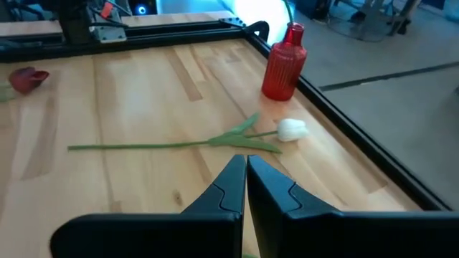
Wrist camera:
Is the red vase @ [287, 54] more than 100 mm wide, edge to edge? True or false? False
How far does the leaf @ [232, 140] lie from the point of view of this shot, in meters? 0.332 m
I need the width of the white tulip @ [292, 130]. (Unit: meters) 0.030 m
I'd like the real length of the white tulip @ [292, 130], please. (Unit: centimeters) 4.3 cm
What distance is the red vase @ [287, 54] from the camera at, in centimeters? 36.1 cm
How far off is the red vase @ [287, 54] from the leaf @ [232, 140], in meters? 0.159 m
